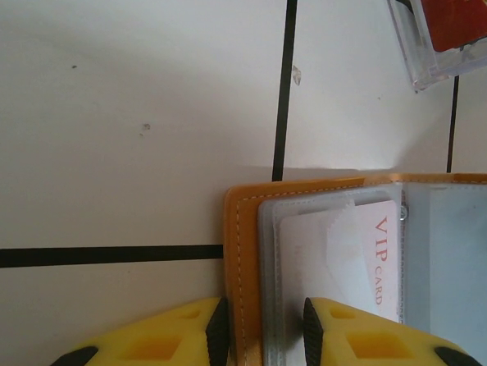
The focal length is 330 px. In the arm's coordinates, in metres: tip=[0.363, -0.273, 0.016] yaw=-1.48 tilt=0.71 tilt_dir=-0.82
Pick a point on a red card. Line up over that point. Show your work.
Red card: at (467, 20)
Where the gripper would land: (265, 312)
Offset right in the picture ≈ 0.080 m
Offset up in the picture ≈ 0.097 m
Picture right, in the arm's axes = (cos(yaw), sin(yaw)) = (cos(-1.48), sin(-1.48)) = (0.091, -0.996)
Picture up, in the arm's axes = (-sin(yaw), cos(yaw)) = (0.996, 0.091)
Move = offset right * picture right + offset up * picture up = 0.080 * (0.091, -0.996) + 0.097 * (0.996, 0.091) = (0.104, -0.071) m
New position = tip + move = (0.363, -0.273) + (0.104, -0.071) = (0.467, -0.344) m
Distance to move = sqrt(0.104^2 + (-0.071)^2) = 0.126 m
Lined up before moving (within 0.02 m)? 0.126 >= 0.02, so no
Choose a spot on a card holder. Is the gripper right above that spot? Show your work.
Card holder: at (328, 267)
Where the gripper would land: (265, 312)
Offset right in the picture ≈ 0.020 m
Offset up in the picture ≈ 0.011 m
Picture right, in the arm's axes = (cos(yaw), sin(yaw)) = (cos(-1.48), sin(-1.48)) = (0.091, -0.996)
Picture up, in the arm's axes = (-sin(yaw), cos(yaw)) = (0.996, 0.091)
Move = offset right * picture right + offset up * picture up = 0.020 * (0.091, -0.996) + 0.011 * (0.996, 0.091) = (0.013, -0.019) m
New position = tip + move = (0.363, -0.273) + (0.013, -0.019) = (0.376, -0.292) m
Distance to move = sqrt(0.013^2 + (-0.019)^2) = 0.023 m
Lined up (within 0.02 m)? 0.023 >= 0.02, so no
